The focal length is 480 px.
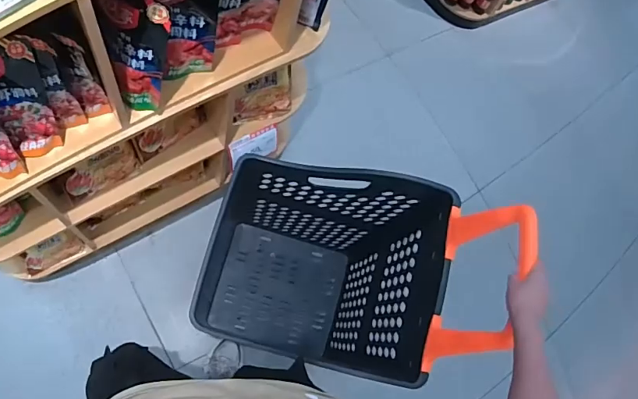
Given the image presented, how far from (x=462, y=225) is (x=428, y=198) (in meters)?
0.148

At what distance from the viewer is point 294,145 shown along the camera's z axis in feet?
5.477

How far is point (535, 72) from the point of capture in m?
2.094

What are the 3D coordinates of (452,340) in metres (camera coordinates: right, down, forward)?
(0.242, 0.231, 0.783)

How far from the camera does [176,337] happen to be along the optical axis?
135.7 cm

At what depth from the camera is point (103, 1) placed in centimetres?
60.2

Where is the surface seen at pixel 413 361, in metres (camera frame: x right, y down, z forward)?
(0.191, 0.294, 0.857)

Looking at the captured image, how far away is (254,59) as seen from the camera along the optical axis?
35.41 inches

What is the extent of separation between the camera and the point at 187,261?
1420 mm

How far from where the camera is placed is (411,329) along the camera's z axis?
3.041 feet

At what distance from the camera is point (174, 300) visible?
1373mm

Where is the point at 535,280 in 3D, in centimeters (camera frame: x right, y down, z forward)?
(32.8, 11.0, 64.9)

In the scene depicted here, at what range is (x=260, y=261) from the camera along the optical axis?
141.0cm
